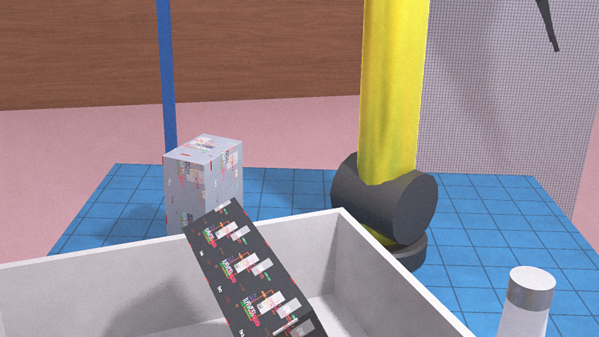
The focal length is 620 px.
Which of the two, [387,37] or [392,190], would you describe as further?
[392,190]

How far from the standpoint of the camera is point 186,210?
79.0cm

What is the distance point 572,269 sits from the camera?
0.869 meters

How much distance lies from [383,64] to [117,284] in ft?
1.306

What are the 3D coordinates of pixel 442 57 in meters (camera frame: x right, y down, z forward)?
(0.416, -0.321, 1.794)

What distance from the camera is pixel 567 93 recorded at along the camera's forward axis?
1.831m

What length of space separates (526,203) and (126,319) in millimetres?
699

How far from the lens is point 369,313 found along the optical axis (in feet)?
2.317

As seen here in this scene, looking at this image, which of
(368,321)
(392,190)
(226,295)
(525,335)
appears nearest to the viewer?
(525,335)

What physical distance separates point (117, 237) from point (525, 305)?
656 mm

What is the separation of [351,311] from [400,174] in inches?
7.38

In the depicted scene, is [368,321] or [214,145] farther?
[214,145]

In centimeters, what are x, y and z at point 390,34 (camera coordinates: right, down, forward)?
(10.7, -15.8, 73.1)

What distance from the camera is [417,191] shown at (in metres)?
0.813

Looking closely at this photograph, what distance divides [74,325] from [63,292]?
1.73 inches

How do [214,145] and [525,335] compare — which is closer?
[525,335]

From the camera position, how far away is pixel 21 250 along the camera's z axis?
212.2 centimetres

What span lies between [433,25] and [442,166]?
440 mm

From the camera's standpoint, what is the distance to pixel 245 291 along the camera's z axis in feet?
1.642

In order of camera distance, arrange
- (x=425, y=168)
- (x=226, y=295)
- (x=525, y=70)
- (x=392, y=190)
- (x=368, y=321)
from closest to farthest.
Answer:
(x=226, y=295) → (x=368, y=321) → (x=392, y=190) → (x=525, y=70) → (x=425, y=168)

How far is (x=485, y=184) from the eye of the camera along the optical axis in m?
1.128

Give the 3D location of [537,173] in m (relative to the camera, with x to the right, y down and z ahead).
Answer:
(0.743, 0.016, 1.934)

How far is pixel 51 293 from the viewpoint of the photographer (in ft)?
2.117
